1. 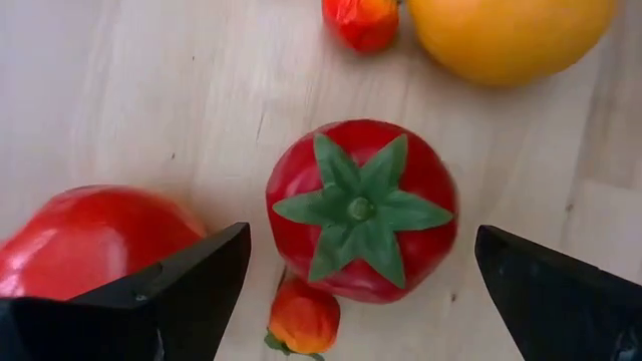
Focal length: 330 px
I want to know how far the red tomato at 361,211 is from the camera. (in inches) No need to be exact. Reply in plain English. It's about 3 inches away.
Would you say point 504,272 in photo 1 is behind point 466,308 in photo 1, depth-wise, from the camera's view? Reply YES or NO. NO
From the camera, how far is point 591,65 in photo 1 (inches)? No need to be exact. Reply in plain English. Estimated at 6 inches.
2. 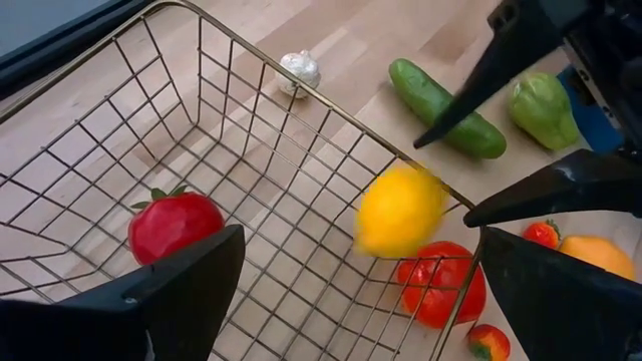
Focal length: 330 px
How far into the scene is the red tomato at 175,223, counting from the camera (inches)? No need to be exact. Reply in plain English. Around 9 inches.
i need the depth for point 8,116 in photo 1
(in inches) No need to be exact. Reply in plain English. Point 8,116 in photo 1 sits about 6 inches away.
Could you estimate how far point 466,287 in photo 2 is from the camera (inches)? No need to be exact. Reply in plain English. About 8 inches.
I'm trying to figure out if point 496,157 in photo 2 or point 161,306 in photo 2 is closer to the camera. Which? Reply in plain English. Point 161,306 in photo 2 is nearer.
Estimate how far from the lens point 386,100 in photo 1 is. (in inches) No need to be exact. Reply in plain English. Maybe 6 inches.
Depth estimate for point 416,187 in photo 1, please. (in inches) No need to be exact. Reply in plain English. About 4 inches from the camera.
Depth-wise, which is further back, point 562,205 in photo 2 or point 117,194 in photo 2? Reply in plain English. The more distant is point 117,194 in photo 2.
